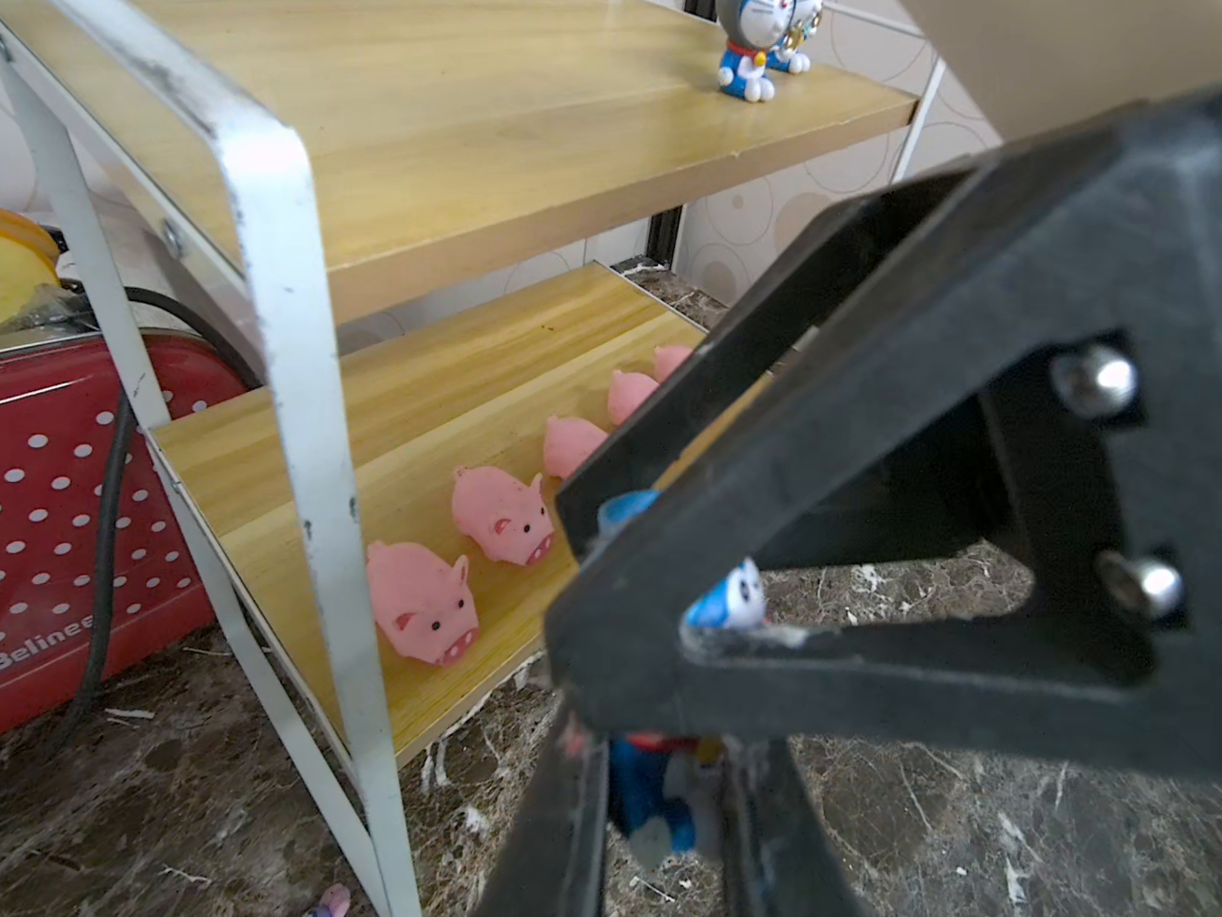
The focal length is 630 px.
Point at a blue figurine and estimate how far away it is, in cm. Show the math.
Pixel: (754, 1)
Edge pixels: (717, 19), (792, 16)
Apparent size = √((792 - 717)² + (19 - 16)²) = 75 px
Actual size ≈ 2.7 cm
Depth = focal length × actual size / apparent size = 630 × 2.7 / 75 = 22.7 cm
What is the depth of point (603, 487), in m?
0.11
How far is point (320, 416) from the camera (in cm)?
11.7
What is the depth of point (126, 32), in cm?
11.1
